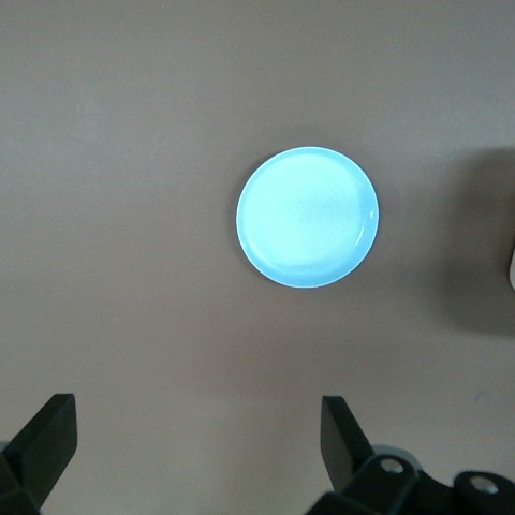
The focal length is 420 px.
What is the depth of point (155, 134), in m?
0.547
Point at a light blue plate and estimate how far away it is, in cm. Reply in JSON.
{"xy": [308, 206], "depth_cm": 55.5}
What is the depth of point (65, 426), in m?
0.143
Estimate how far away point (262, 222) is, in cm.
56.1
